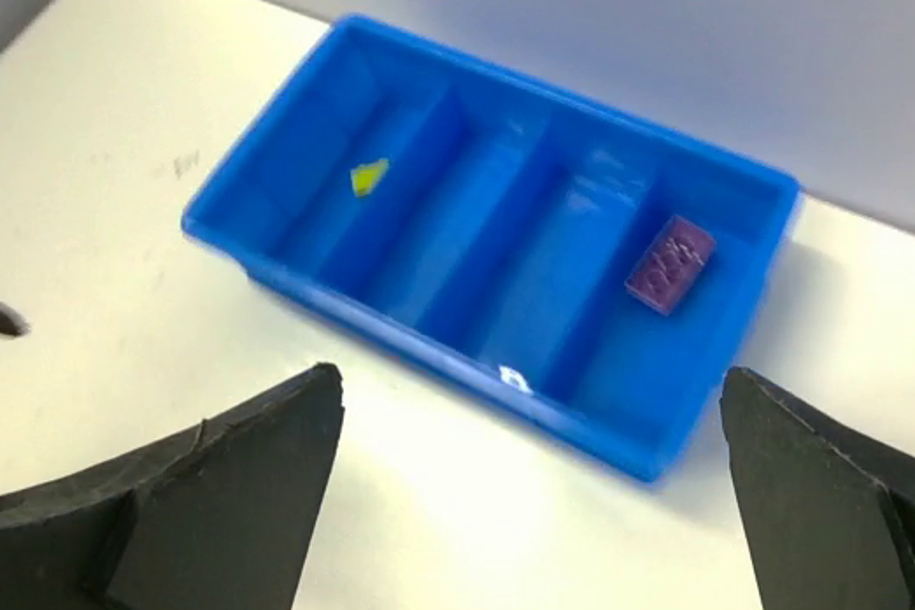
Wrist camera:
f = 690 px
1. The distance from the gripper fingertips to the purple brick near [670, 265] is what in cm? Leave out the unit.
32.0
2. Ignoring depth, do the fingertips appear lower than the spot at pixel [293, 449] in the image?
no
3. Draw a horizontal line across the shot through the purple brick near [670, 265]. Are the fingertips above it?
no
